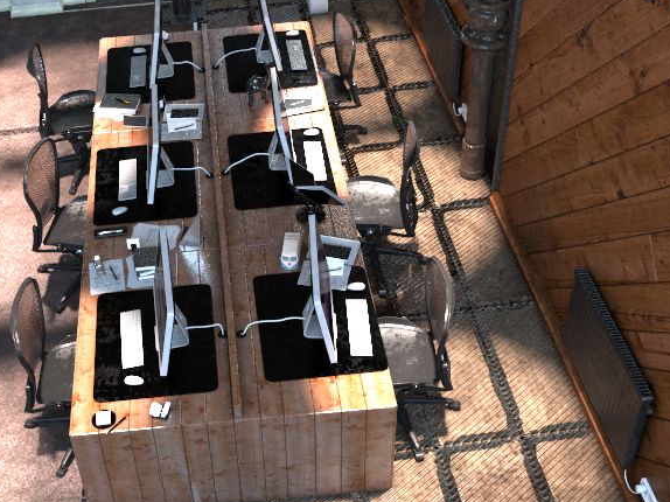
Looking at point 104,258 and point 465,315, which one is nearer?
point 104,258

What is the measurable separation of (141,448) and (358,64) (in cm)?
494

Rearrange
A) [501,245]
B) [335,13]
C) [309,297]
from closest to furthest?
[309,297]
[501,245]
[335,13]

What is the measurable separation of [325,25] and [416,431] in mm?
4907

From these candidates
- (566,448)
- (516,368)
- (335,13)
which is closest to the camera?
(566,448)

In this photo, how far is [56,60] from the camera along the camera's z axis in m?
9.54

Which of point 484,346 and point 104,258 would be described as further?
point 484,346

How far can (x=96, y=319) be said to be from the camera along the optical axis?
6013 mm

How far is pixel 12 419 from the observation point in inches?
251

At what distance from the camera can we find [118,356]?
19.0 feet

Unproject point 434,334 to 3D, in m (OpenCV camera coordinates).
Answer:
(0.59, 0.50, 6.26)

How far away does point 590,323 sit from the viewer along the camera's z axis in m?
6.14

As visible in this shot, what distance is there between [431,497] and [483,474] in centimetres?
35

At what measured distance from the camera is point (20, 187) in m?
8.12

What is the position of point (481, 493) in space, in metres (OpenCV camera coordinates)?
(0.83, 1.38, 6.05)

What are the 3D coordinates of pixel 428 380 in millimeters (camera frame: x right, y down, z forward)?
(535, 740, 6048)

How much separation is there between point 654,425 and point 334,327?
1.76 metres

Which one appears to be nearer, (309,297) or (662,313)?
(662,313)

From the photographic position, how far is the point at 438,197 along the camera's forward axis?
8.03 metres

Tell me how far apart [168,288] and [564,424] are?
103 inches

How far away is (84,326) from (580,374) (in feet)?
9.76

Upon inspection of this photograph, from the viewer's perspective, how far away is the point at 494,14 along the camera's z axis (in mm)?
7176

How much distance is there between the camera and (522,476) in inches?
242
